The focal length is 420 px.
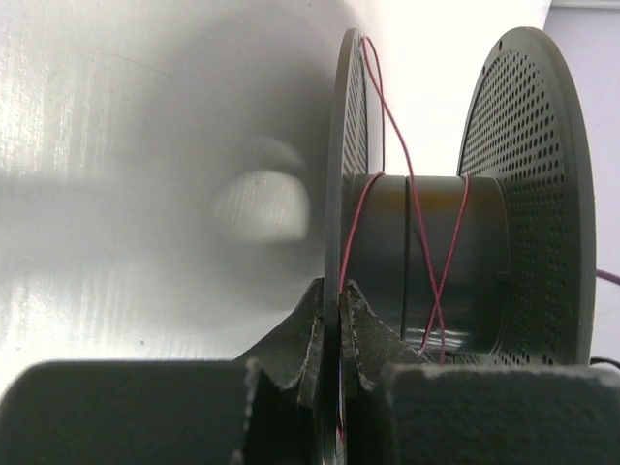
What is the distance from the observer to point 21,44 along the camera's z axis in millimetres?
109

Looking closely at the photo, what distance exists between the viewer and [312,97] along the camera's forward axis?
214 mm

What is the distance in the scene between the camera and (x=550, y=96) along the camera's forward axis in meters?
0.123

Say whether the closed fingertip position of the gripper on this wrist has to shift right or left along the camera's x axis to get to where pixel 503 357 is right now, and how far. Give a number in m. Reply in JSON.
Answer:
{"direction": "right", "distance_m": 0.063}

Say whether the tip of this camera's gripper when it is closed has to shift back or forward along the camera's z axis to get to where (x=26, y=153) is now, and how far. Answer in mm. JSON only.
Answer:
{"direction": "back", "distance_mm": 32}

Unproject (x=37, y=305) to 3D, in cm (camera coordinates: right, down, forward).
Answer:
(-8.1, 2.2, 12.9)

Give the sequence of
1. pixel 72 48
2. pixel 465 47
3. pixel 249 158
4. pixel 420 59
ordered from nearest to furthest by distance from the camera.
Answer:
pixel 72 48
pixel 249 158
pixel 420 59
pixel 465 47

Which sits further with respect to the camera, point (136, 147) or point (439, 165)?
point (439, 165)

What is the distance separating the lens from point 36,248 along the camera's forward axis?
0.408 feet

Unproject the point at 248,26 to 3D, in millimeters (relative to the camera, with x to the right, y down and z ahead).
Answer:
(-24, -80, 167)

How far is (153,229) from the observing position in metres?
0.156

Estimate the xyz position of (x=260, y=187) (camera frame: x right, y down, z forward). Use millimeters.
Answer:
(-23, -20, 198)

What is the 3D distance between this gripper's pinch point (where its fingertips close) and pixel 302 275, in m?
0.106

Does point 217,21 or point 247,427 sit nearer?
point 247,427

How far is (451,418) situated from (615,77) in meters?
0.916

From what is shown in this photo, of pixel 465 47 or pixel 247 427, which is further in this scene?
pixel 465 47

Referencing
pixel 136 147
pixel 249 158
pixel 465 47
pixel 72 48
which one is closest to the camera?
pixel 72 48

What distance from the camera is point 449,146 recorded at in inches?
17.24

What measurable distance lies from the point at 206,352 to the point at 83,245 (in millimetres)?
85

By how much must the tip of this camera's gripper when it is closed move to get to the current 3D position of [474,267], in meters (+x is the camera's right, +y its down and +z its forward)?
(0.054, -0.010, 0.007)

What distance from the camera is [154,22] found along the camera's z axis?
0.443 feet

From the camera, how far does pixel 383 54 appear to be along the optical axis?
0.261m

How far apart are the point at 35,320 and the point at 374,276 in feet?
0.370

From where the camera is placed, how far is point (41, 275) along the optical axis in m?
0.127

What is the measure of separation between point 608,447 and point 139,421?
0.034 metres

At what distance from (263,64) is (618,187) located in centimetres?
78.2

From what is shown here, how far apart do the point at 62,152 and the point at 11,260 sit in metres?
0.033
